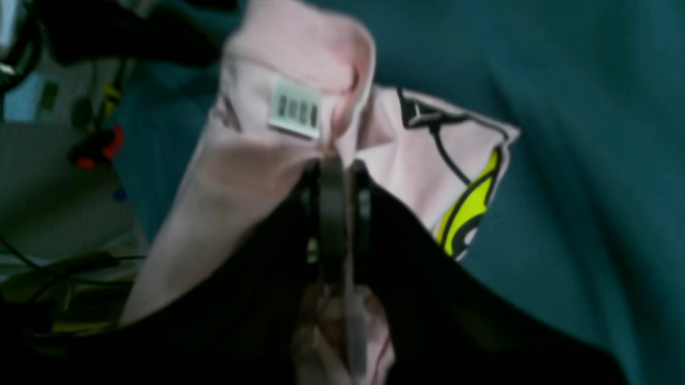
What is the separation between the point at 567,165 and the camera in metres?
0.117

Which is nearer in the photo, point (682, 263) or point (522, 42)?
point (682, 263)

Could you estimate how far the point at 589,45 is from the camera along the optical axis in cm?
11.6

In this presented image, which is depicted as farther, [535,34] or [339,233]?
[535,34]

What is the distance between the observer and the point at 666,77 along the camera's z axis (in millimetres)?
101

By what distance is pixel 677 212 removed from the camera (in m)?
0.096

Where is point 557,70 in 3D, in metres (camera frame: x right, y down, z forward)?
(0.089, -0.051, 0.121)

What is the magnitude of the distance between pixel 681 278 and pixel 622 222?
0.075 feet

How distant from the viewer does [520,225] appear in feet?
0.407

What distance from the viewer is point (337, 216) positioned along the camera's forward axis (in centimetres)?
9.2

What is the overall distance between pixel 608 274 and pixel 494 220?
4.2 cm

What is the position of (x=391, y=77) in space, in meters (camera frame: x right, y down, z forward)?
(0.028, -0.067, 0.169)

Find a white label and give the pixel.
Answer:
(296,109)

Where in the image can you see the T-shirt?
(241, 177)

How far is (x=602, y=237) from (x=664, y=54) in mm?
69

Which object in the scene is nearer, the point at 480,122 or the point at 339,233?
the point at 339,233

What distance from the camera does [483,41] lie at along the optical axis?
141 millimetres

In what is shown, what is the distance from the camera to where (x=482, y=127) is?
135mm

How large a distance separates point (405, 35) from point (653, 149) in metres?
0.123
